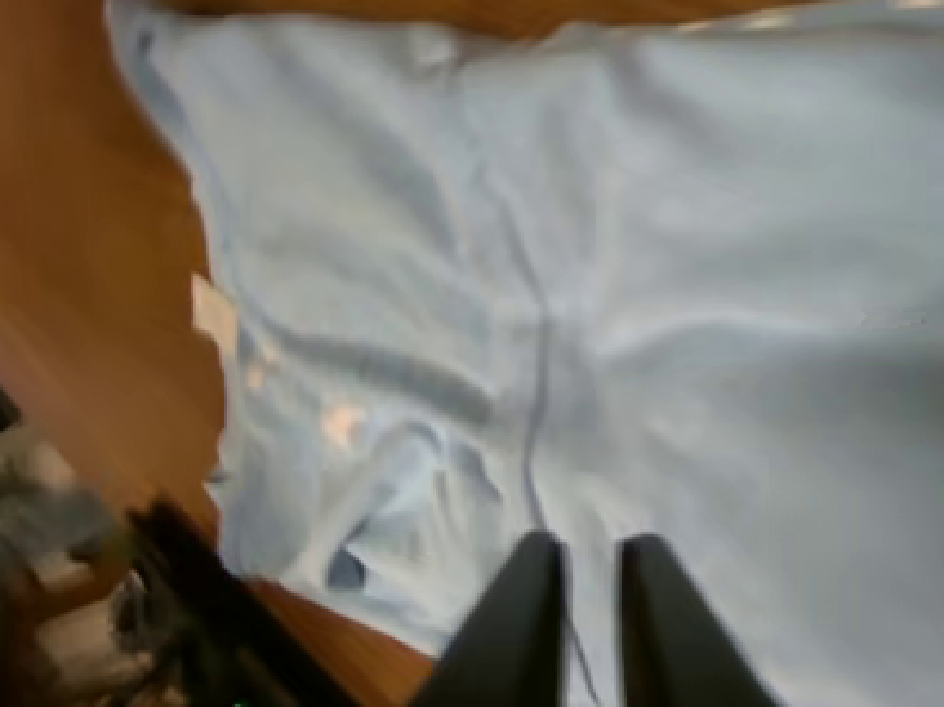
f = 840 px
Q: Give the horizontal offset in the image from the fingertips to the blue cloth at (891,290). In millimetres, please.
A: right 63
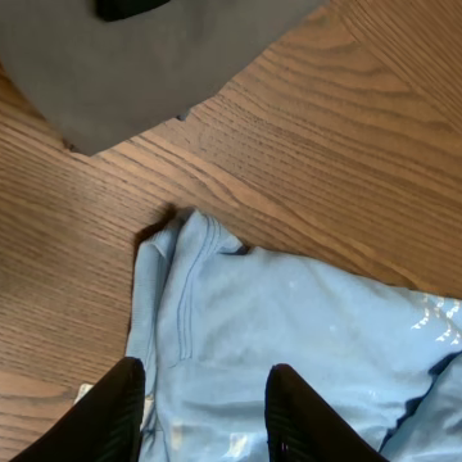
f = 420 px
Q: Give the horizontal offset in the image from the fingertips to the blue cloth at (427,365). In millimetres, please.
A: right 201
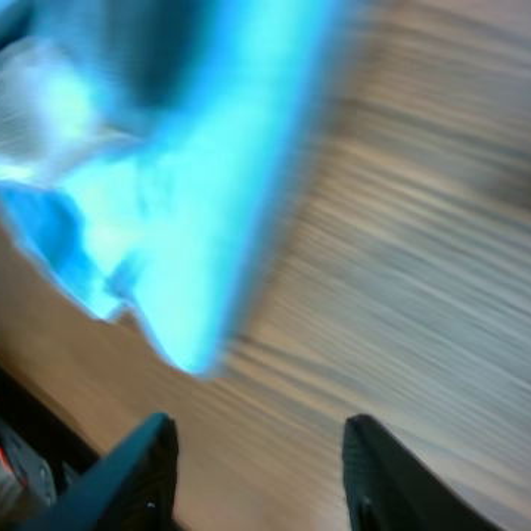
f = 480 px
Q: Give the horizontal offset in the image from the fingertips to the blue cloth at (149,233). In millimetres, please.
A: left 43
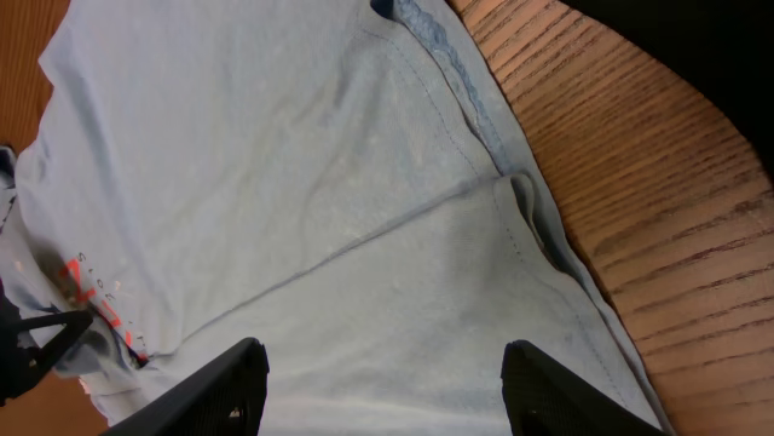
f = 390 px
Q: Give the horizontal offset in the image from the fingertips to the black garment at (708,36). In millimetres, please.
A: right 94
